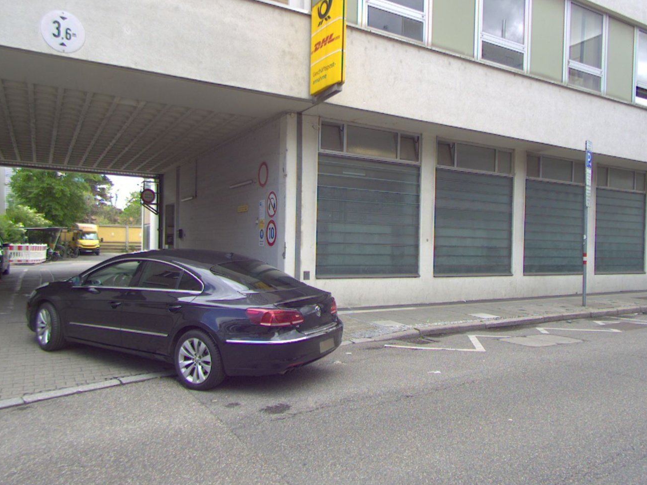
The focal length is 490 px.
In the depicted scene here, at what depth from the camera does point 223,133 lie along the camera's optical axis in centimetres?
1305

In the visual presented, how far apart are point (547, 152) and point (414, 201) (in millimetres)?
5257

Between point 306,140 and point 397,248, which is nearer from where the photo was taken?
point 306,140

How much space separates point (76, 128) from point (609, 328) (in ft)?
42.6

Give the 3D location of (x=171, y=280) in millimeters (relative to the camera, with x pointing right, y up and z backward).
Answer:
(-1733, -419, -5589)

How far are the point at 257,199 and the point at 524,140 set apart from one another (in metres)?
7.22

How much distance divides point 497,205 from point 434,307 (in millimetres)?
4284

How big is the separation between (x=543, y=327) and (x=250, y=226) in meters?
6.72

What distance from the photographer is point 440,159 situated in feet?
41.9

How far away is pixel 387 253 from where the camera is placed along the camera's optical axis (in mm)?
11919

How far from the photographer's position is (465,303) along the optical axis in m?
11.9

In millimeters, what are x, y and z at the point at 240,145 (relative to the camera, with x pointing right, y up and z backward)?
(-2112, 2369, -12478)

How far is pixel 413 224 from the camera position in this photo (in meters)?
12.2

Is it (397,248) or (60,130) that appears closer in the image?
(397,248)

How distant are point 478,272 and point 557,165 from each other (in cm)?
458

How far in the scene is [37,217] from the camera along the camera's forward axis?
115 ft

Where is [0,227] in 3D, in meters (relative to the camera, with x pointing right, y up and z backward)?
(-18.69, 0.84, -28.12)

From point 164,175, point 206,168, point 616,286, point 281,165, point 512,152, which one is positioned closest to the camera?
point 281,165

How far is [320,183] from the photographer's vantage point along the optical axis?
35.6 ft

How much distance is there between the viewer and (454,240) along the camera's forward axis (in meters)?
12.9

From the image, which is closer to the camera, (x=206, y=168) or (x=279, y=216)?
(x=279, y=216)

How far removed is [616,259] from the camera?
55.5 feet

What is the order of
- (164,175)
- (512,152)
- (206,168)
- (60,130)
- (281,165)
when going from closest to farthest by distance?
(281,165), (60,130), (512,152), (206,168), (164,175)
